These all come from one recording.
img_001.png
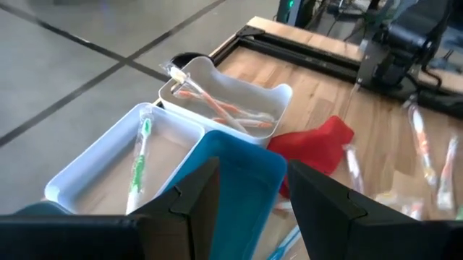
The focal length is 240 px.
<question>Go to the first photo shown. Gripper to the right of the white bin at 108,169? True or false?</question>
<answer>True.</answer>
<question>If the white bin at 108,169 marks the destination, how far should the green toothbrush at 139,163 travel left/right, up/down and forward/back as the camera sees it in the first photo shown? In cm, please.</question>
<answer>left by 4.9, down by 1.2, forward by 0.5</answer>
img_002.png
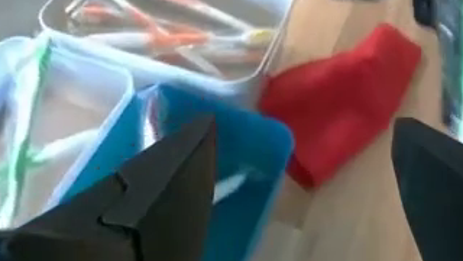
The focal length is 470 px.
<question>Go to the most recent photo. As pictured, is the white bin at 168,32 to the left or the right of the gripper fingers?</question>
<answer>left</answer>
